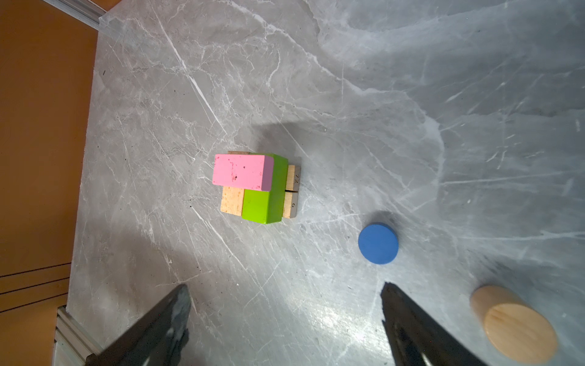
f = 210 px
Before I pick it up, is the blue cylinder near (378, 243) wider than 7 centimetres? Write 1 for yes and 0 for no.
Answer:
0
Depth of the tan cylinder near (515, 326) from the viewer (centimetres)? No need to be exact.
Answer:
12 centimetres
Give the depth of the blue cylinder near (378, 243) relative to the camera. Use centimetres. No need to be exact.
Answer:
17 centimetres
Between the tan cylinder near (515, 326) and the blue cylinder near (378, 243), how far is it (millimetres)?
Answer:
80 millimetres
